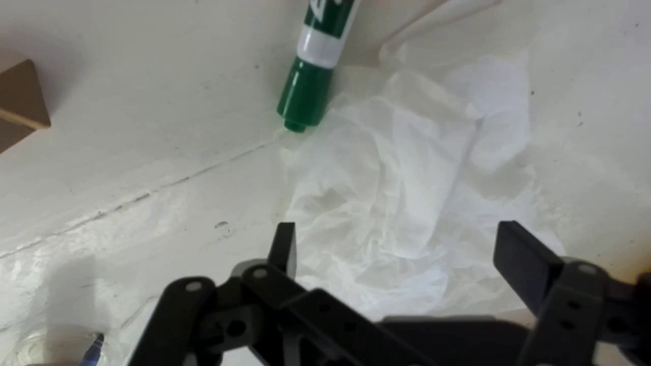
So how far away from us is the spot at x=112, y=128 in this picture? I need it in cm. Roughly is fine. 15cm.
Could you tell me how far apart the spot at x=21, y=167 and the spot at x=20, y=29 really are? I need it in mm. 55mm.
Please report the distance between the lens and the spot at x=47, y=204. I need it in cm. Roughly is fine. 16cm.
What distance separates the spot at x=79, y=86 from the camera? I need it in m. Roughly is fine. 0.14m.
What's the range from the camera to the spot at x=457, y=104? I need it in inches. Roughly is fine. 7in.
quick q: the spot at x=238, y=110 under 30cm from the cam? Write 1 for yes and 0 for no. 1
